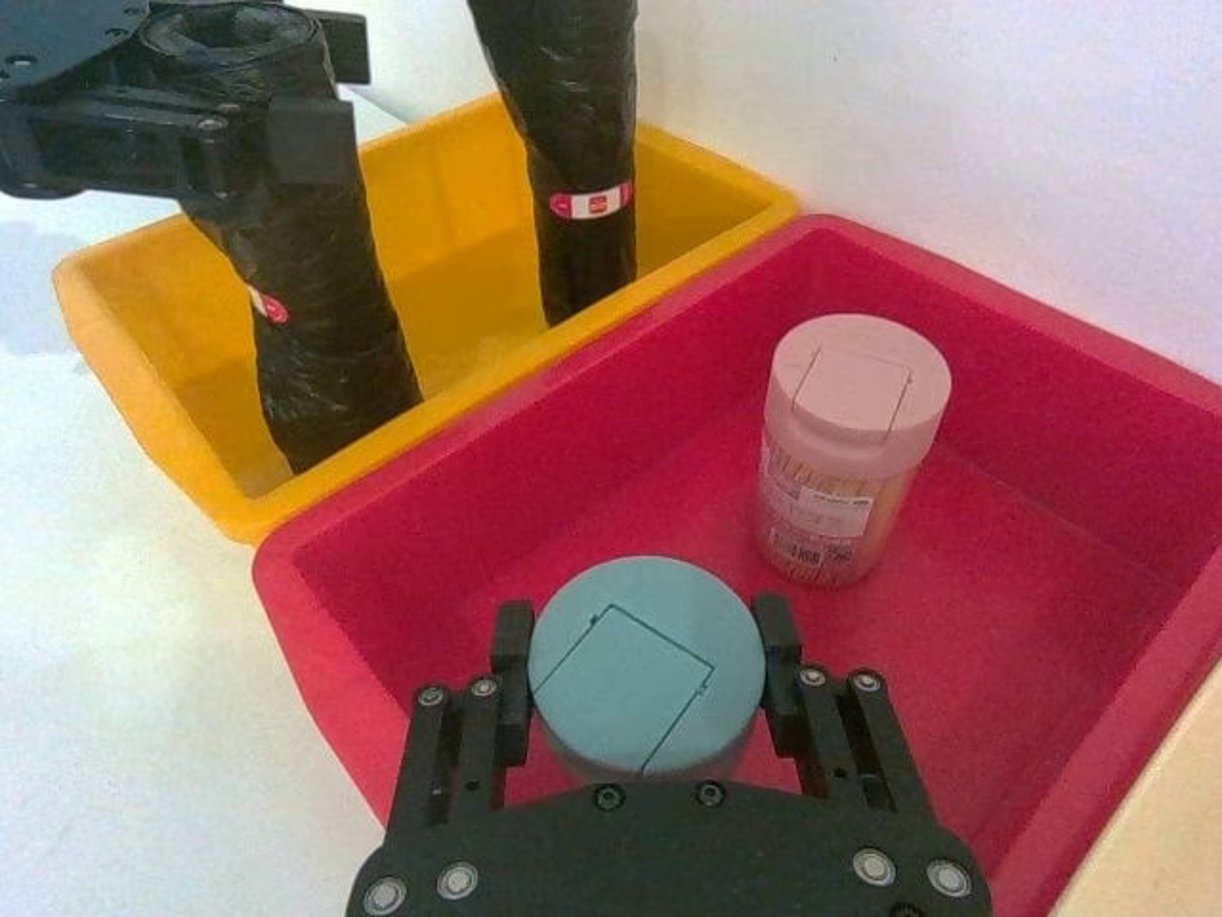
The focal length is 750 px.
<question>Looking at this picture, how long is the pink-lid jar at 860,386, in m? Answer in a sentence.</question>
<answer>A ruler laid along the pink-lid jar at 860,386 would read about 0.087 m.</answer>
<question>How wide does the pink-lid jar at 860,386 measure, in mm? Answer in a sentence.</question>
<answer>Side to side, the width of the pink-lid jar at 860,386 is about 43 mm.</answer>
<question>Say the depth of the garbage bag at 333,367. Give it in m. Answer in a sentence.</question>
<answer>Along the camera's viewing axis, the garbage bag at 333,367 is 0.242 m out.</answer>
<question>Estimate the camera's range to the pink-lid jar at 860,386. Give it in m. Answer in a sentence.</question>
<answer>The pink-lid jar at 860,386 appears at a camera distance of 0.206 m.</answer>
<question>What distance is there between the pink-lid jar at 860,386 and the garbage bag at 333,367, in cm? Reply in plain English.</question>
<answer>Straight-line distance, the pink-lid jar at 860,386 to the garbage bag at 333,367: 16.2 cm.</answer>
